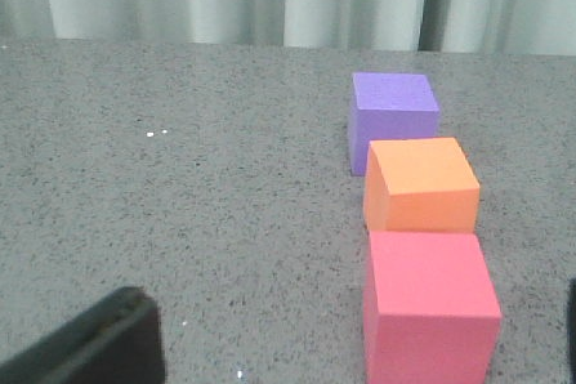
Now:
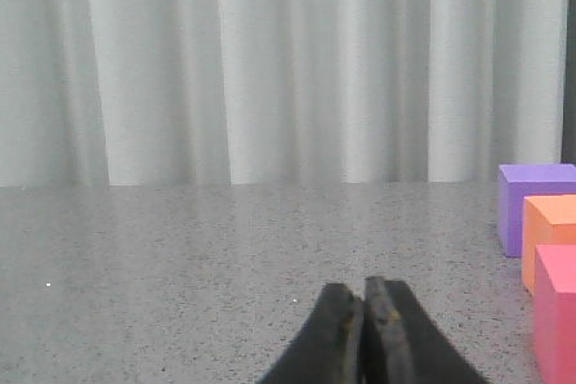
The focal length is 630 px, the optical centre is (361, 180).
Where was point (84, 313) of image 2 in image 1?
out of view
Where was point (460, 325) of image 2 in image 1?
[298, 278]
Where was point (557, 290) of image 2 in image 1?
[380, 311]
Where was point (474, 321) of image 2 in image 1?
[312, 272]
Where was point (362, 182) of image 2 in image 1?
[212, 43]
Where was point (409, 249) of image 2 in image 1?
[256, 162]
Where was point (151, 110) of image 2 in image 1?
out of view
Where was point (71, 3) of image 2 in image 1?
out of view
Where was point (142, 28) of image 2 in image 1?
out of view
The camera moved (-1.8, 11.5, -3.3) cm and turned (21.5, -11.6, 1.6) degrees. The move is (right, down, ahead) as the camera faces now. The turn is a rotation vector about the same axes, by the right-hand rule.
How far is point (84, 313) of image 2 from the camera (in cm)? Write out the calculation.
Same point in image 1: out of view, so can't triangulate
Depth: about 40.9 cm
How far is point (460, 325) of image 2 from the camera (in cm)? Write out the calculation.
Same point in image 1: (298, 278)
Lens distortion: small
With the camera's turn undone = (298, 278) rotated by (-21.5, 11.6, -1.6) degrees = (435, 550)
Parallax in y = 550 - 325 = 225 px
Pixels from centre = 550 - 180 = 370 px
Depth = (focal length * move down - pixels from centre * move ahead) / parallax = (630 * 11.5 - 370 * (-3.3)) / 225 = (7245 - (-1221)) / 225 = 8466 / 225 = 37.6 cm
